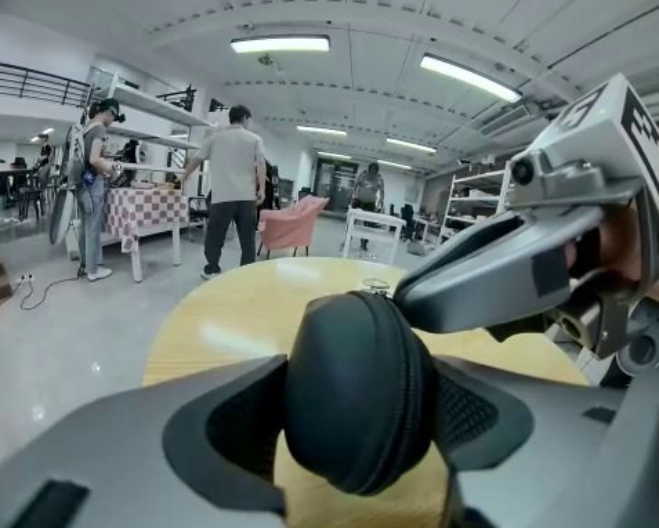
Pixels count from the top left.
[request] Estimate how far from the lens the surface at (319,87) is. Report lengths in m. Answer in JSON.
[reply] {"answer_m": 3.07}
[request] Estimate how far from the lens the surface at (445,87) is. Report lengths in m. Answer in JSON.
[reply] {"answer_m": 2.21}
[request] Estimate how far from the lens the surface at (236,285) is. Report lengths in m. Answer in JSON.
[reply] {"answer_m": 0.32}
[request] Estimate how far from the lens the surface at (230,90) is. Report lengths in m. Answer in JSON.
[reply] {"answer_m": 3.38}
[request] Estimate how far from the lens the surface at (455,116) is. Report lengths in m. Answer in JSON.
[reply] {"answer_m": 2.86}
[request] Estimate how far from the lens the surface at (502,198) is. Report lengths in m. Answer in JSON.
[reply] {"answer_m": 2.35}
[request] For the log: distance between the surface at (319,87) and the surface at (455,116)? Report lengths in m. Answer in JSON.
[reply] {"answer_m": 2.51}
[request] Estimate the real-world distance between the surface at (236,285) and the surface at (230,90). Report lengths in m. Answer in JSON.
[reply] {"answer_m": 5.09}
